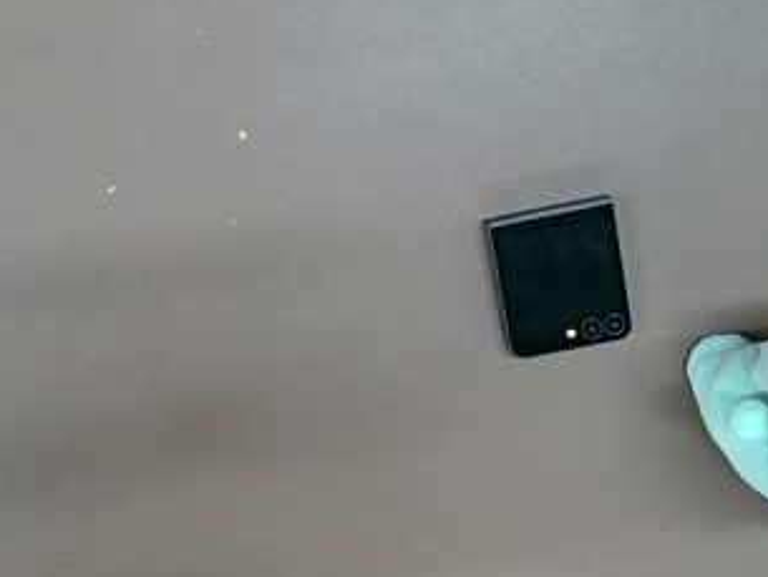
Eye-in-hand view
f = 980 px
The estimated width of the black phone near (555, 258) is 71mm.
In camera coordinates, the black phone near (555, 258) has a depth of 553mm.
